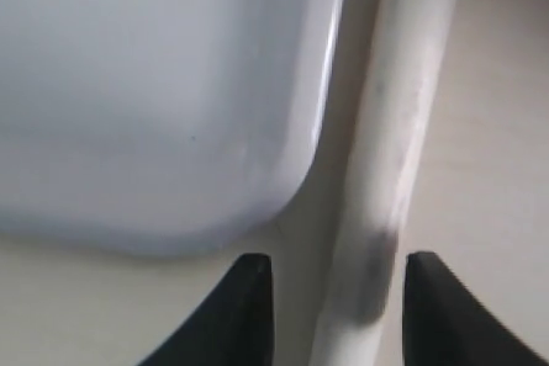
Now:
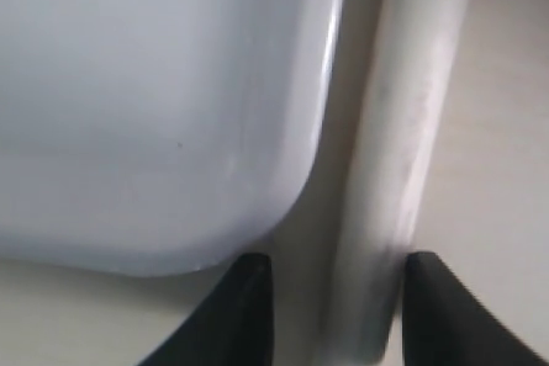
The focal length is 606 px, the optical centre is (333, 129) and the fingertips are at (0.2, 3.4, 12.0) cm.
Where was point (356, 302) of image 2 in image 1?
[354, 281]
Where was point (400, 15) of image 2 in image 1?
[394, 21]
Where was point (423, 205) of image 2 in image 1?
[415, 195]
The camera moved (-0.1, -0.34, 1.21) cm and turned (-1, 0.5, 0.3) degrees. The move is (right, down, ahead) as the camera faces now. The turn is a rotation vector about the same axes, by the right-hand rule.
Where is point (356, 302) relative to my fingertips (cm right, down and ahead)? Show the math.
Match in image 1: (354, 281)
Lens distortion: small
With the camera's turn undone = (354, 281) rotated by (1, -0.5, -0.3) degrees = (349, 270)
Shift in y = 270 - 302 = -32 px
Pixels from centre = 270 - 129 = 141 px
Depth = (focal length * move down - pixels from centre * move ahead) / shift = (606 * (-0.34) - 141 * 1.21) / (-32) = (-206.04 - 170.61) / (-32) = -376.65 / (-32) = 11.8 cm
Right of the camera = (x - centre x) * depth / focal length = (356 - 333) * 11.8 / 606 = 0.4 cm
Down from the camera = (y - centre y) * depth / focal length = (302 - 129) * 11.8 / 606 = 3.4 cm
Offset = (right, down, depth) - fingertips = (0.4, 3.4, 11.8) - (0.2, 3.4, 12.0) = (0.2, 0.0, -0.2) cm
If I closed now, would that point be between the fingertips? yes
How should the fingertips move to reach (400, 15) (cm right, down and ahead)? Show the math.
Match in image 1: (394, 21)
Lens distortion: small
With the camera's turn undone = (394, 21) rotated by (1, -0.5, -0.3) degrees = (388, 10)
Shift in x = 388 - 400 = -12 px
Pixels from centre = 388 - 333 = 55 px
Depth = (focal length * move right - pixels from centre * move ahead) / shift = (606 * (-0.1) - 55 * 1.21) / (-12) = (-60.6 - 66.55) / (-12) = -127.15 / (-12) = 10.6 cm
Right of the camera = (x - centre x) * depth / focal length = (400 - 333) * 10.6 / 606 = 1.2 cm
Down from the camera = (y - centre y) * depth / focal length = (15 - 129) * 10.6 / 606 = -2.0 cm
Offset = (right, down, depth) - fingertips = (1.2, -2.0, 10.6) - (0.2, 3.4, 12.0) = (1.0, -5.4, -1.4) cm
If I closed now, would that point be between the fingertips? no
